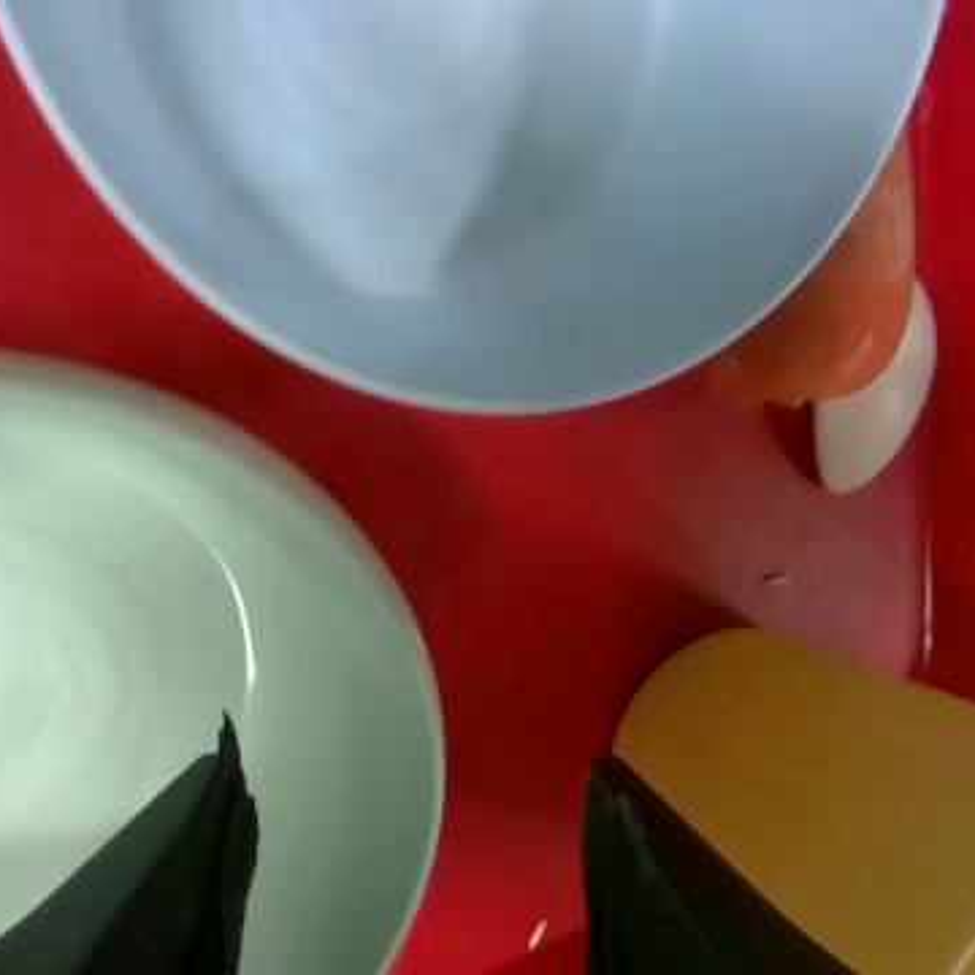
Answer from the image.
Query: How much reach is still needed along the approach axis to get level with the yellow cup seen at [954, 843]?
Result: 0.6 in
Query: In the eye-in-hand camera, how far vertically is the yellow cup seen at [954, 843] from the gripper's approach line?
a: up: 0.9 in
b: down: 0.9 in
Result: b
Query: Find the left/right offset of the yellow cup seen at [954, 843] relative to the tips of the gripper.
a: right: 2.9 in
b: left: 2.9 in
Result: a
